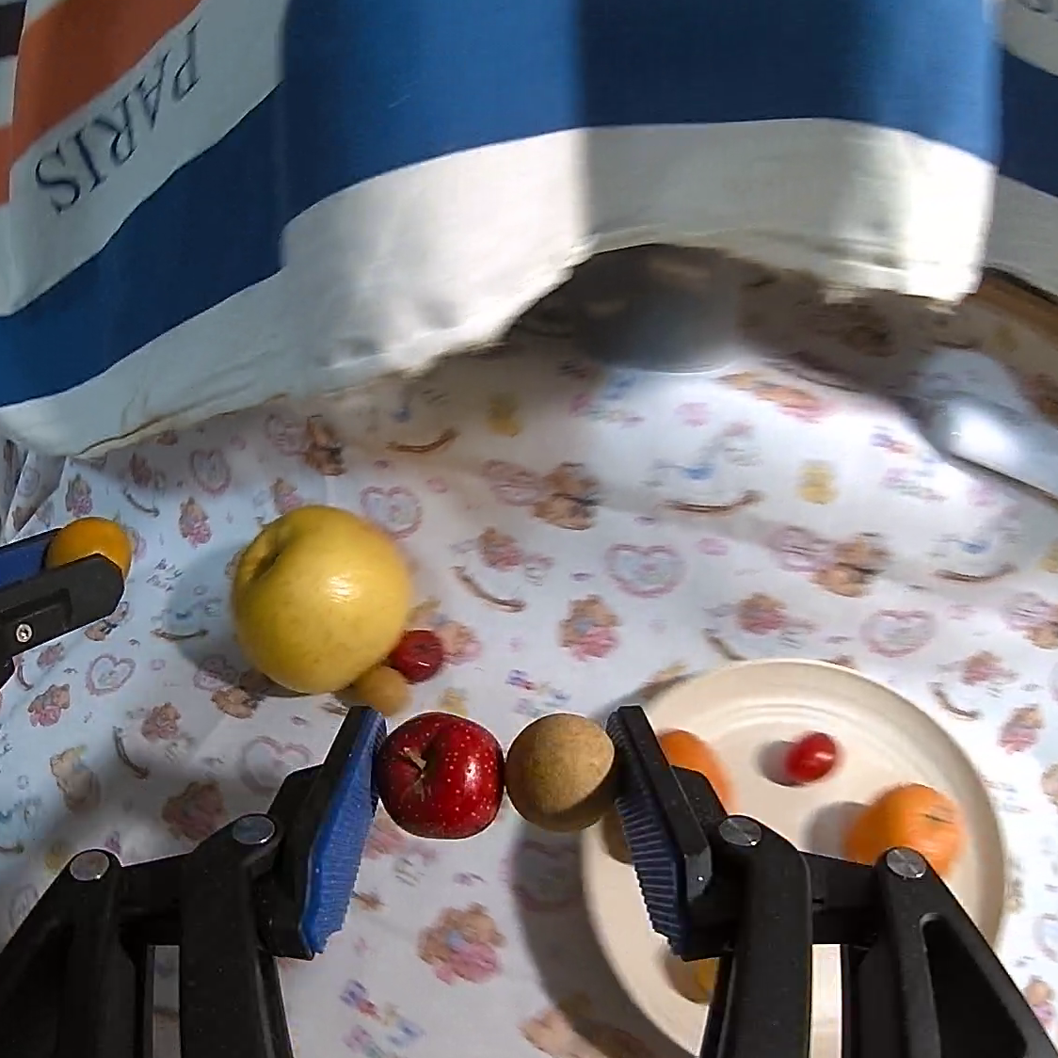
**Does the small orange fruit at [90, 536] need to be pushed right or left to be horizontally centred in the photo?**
right

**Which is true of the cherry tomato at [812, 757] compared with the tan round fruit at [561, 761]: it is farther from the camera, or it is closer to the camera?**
farther

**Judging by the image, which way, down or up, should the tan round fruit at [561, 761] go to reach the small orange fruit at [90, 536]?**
up

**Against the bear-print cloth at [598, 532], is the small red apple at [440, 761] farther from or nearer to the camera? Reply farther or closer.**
closer

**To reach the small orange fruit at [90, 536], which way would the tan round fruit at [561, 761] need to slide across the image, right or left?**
left

